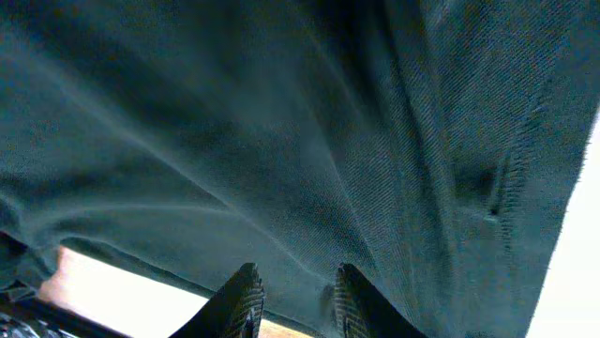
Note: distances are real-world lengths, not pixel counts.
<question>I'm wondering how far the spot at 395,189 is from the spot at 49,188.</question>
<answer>237mm.</answer>
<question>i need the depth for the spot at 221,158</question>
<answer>147mm.</answer>
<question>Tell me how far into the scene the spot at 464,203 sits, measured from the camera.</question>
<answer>117mm.</answer>
